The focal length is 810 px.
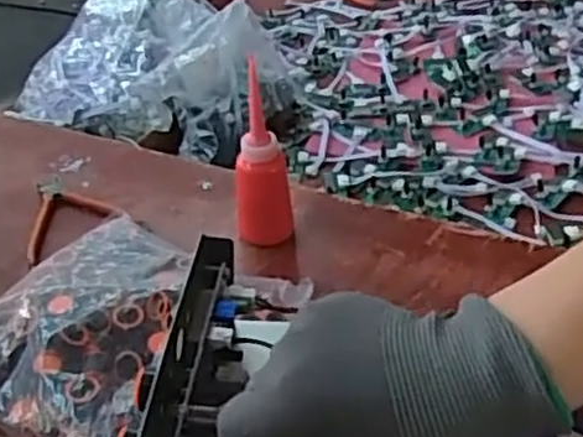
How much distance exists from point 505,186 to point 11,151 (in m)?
0.53

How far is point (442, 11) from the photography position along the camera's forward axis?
1.23 metres

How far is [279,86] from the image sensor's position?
1036 millimetres

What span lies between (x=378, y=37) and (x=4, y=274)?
0.68 metres

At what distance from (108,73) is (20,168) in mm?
206

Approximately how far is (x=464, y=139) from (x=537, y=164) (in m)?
0.09

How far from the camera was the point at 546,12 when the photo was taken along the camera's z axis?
1.22m

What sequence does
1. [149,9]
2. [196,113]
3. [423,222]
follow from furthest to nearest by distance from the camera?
[149,9] > [196,113] > [423,222]

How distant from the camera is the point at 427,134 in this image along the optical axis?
971 millimetres

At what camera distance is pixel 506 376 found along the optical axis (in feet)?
0.99

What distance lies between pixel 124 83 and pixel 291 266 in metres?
0.40

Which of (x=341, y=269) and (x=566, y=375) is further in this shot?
(x=341, y=269)

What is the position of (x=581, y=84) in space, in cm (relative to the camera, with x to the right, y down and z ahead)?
(35.4, -16.5, 102.4)

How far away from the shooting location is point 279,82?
104.5 cm

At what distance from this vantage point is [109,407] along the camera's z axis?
0.53 m

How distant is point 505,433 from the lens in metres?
0.30

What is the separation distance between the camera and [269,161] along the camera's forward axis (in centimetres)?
65.8

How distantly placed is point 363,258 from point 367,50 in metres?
0.54

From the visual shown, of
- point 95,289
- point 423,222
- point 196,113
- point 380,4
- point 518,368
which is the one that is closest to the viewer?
point 518,368

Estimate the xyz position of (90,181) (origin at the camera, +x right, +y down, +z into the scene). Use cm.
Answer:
(-19.7, -3.6, 78.1)

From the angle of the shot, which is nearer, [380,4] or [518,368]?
[518,368]

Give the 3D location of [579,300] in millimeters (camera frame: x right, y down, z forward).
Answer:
(107, 30, 313)

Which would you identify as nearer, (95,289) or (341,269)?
(95,289)
